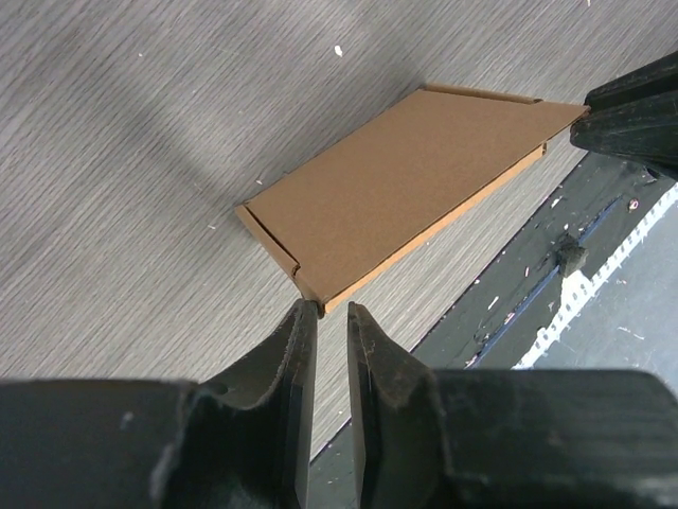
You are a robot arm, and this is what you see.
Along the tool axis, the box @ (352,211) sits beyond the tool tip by 0.043m.
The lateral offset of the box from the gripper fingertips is 0.009m to the right.
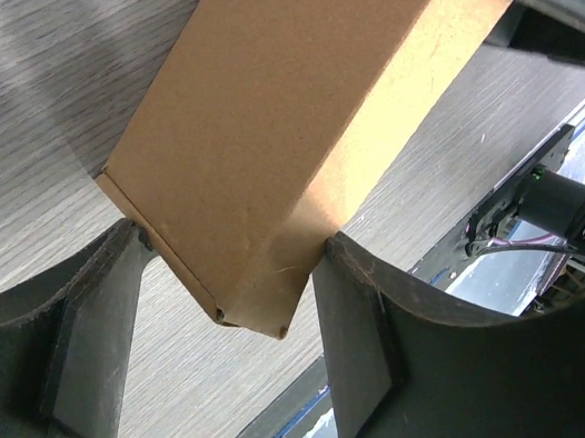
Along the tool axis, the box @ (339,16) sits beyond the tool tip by 0.027m.
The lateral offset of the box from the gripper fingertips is 0.032m to the right.
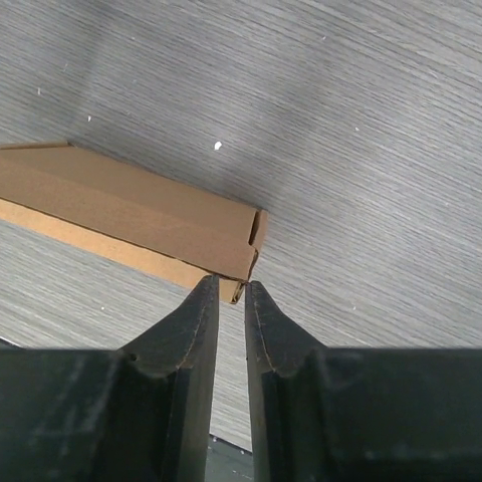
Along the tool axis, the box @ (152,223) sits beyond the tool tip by 0.024m.
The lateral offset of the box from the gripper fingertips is 0.031m to the left.
